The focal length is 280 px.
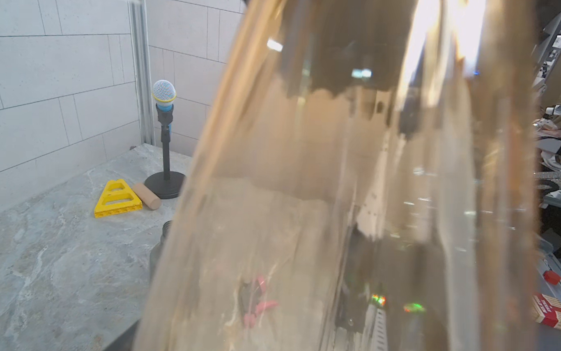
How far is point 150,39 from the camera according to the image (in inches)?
33.07

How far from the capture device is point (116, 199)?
27.36 inches

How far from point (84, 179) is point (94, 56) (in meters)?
0.301

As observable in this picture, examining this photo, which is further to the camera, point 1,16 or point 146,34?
point 146,34

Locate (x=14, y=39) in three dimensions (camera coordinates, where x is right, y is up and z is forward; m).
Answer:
(-0.535, 0.261, 0.579)

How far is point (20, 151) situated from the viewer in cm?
65.0

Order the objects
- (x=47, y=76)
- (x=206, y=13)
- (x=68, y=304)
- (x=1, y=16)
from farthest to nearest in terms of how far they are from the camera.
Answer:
(x=206, y=13) → (x=47, y=76) → (x=1, y=16) → (x=68, y=304)

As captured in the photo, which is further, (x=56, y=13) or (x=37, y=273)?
(x=56, y=13)

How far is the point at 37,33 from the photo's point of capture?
0.609 metres

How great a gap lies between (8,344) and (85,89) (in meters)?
0.557

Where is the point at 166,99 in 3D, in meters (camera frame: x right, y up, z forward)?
(-0.266, 0.168, 0.654)

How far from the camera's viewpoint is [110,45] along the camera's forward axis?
2.536ft

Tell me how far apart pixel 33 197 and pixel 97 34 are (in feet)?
1.340

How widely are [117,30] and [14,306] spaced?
2.143 feet

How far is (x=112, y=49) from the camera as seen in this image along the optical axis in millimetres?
779

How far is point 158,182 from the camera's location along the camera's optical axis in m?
0.773

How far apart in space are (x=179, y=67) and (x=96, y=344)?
0.688m

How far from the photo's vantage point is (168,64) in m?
0.859

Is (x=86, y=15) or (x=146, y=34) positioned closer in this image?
(x=86, y=15)

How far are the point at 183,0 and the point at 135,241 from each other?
0.606m

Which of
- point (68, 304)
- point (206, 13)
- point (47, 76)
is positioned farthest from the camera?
point (206, 13)

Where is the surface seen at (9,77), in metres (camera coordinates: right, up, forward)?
(-0.554, 0.191, 0.590)

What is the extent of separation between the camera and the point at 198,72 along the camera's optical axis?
0.844 m
